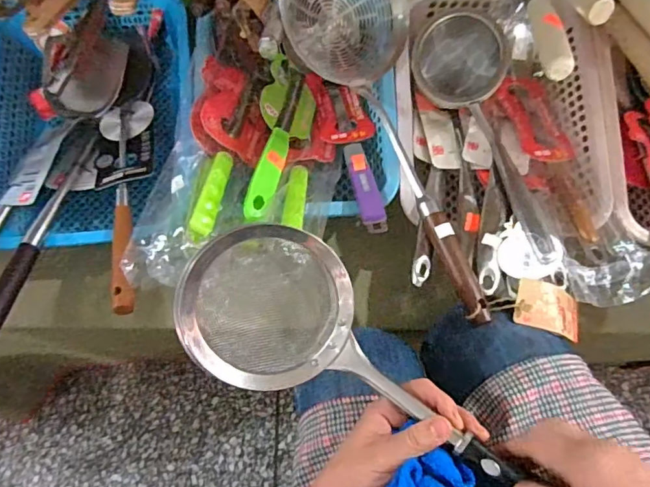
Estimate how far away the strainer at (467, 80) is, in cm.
54.5
